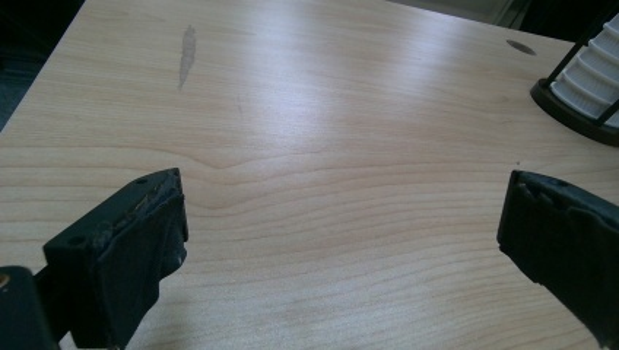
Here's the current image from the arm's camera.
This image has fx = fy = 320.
direct distance the surface at (314, 276)–the surface at (32, 70) ... 145.6 centimetres.
depth offset the surface at (32, 70) relative to the surface at (402, 38) ... 75.2 centimetres.
the surface at (542, 92) vs the surface at (43, 222) farther ... The surface at (542, 92).
3D dist the surface at (542, 92) to the surface at (0, 150) ... 43.0 centimetres.
closer one (the surface at (177, 86), the surface at (0, 150)) ... The surface at (0, 150).
